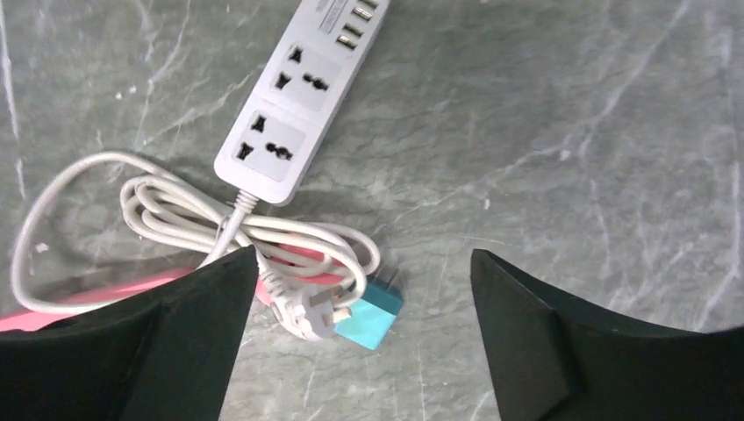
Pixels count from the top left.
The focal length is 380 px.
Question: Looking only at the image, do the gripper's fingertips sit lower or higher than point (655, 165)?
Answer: Lower.

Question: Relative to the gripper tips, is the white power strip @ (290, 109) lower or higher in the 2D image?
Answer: Higher.

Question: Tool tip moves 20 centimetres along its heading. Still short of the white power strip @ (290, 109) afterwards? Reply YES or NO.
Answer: NO.

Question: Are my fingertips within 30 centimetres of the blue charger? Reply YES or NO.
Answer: YES.

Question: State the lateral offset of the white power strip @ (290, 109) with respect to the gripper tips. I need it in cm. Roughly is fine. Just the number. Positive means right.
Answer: -5

